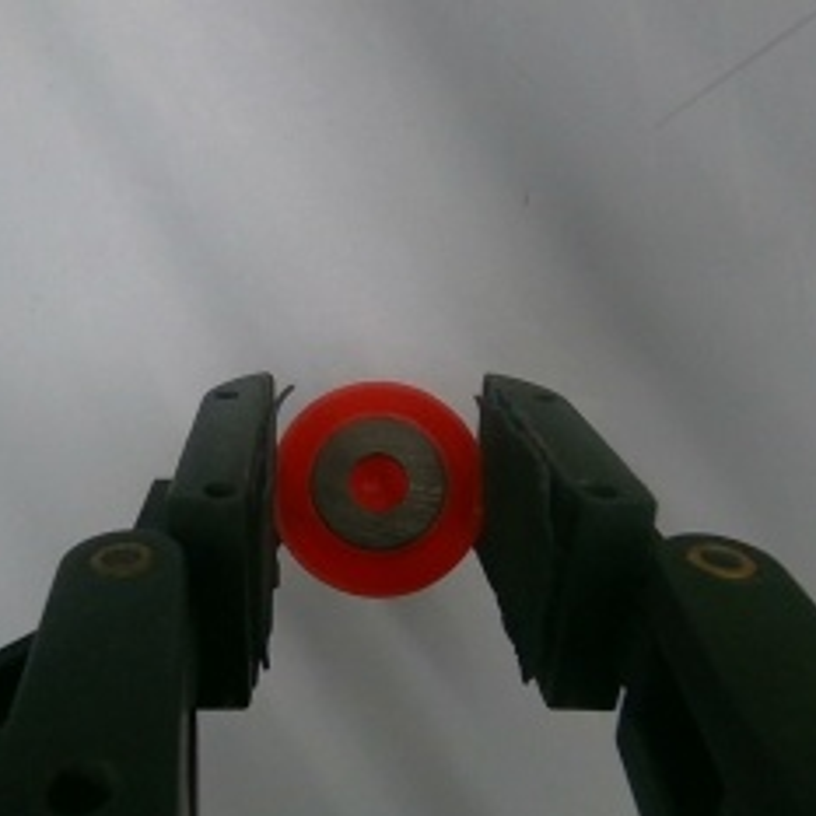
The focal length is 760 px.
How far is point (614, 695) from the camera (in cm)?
7.4
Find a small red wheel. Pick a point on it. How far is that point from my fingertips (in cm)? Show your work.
Where the fingertips would meet: at (377, 464), depth ≈ 11.2 cm
Small red wheel: at (376, 453), depth ≈ 9.5 cm
Ahead = object depth − fingertip depth = 9.5 − 11.2 = -1.7 cm
Right of the fingertips ≈ -0.2 cm
Down from the fingertips ≈ -0.2 cm
Distance = √(ahead² + right² + down²) = √((-1.7)² + (-0.2)² + (-0.2)²) = 1.7 cm
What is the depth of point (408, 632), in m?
0.139
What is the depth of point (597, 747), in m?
0.135
